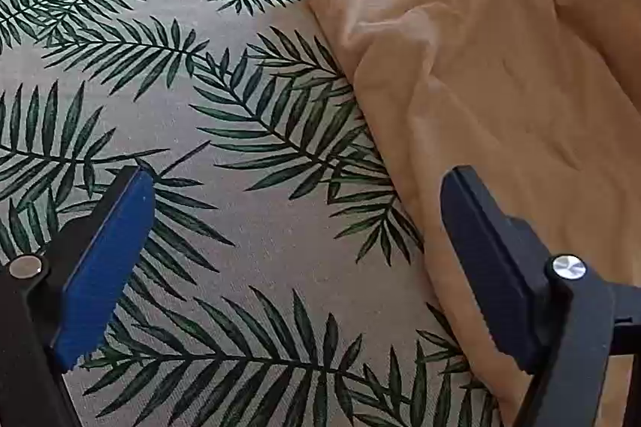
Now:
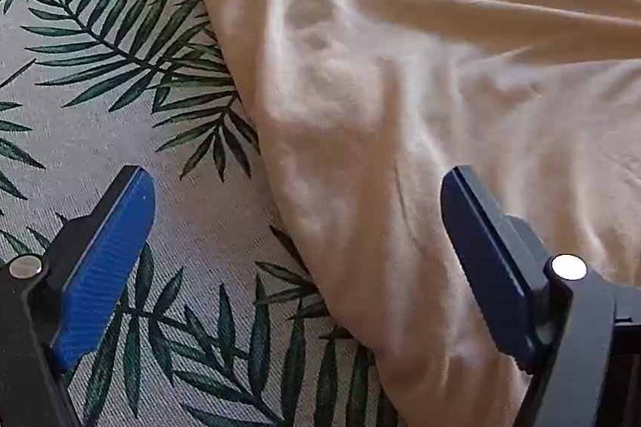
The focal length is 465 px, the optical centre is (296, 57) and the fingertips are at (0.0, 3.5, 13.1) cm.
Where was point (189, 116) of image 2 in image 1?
[359, 209]
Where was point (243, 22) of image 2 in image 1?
[397, 129]
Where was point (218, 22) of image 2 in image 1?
[375, 126]
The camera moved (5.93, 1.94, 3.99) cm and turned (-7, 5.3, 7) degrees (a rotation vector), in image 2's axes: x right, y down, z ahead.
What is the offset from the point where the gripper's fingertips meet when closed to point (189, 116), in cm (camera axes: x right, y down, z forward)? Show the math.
Match in image 1: (359, 209)
Lens distortion: small
Without the rotation = (359, 209) rotated by (7, -5.3, -7) degrees = (328, 141)
Disparity in x = 328 − 189 = 139 px
Pixels from centre = 328 − 296 = 32 px
Depth = (focal length × move right − pixels from centre × move ahead) ÷ disparity = (465 × 5.93 − 32 × 3.99) ÷ 139 = (2757.45 − 127.68) ÷ 139 = 2629.77 ÷ 139 = 18.9 cm
Right of the camera = (x − centre x) × depth ÷ focal length = (189 − 296) × 18.9 ÷ 465 = -4.3 cm
Down from the camera = (y − centre y) × depth ÷ focal length = (116 − 57) × 18.9 ÷ 465 = 2.4 cm
From the fingertips = (right, down, depth) − fingertips = (-4.3, 2.4, 18.9) − (0.0, 3.5, 13.1) = (-4.3, -1.1, 5.8) cm
Between the fingers? no
